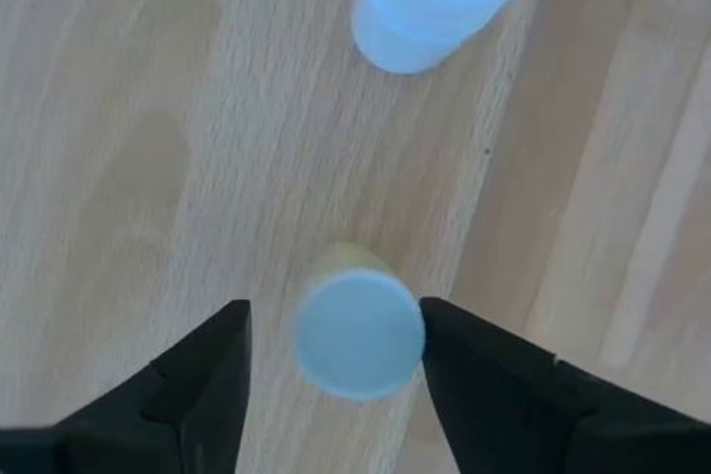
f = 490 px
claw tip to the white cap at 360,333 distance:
1 cm
